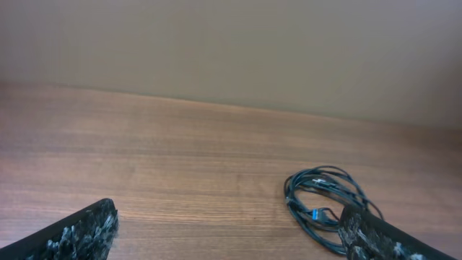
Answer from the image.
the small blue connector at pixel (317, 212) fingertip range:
27 cm
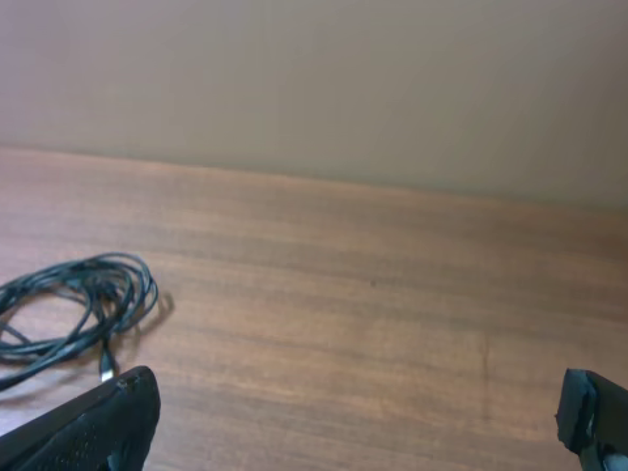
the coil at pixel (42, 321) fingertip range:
37 cm
